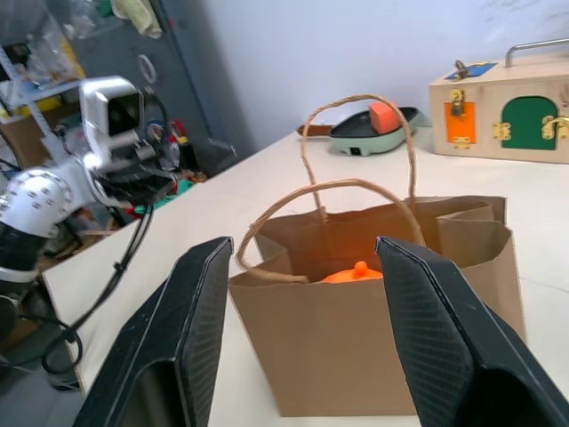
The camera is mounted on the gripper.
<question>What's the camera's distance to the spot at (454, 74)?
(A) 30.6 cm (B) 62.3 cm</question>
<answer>B</answer>
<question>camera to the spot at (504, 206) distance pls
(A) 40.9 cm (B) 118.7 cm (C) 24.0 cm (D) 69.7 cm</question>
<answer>C</answer>
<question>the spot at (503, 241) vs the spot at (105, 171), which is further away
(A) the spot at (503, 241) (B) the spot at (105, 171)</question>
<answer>B</answer>
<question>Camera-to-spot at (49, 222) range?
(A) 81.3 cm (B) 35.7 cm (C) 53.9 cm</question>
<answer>B</answer>
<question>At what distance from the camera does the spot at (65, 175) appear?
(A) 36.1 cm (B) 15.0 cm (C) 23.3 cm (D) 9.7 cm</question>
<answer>A</answer>
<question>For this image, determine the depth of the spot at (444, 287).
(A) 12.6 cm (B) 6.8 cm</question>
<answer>B</answer>
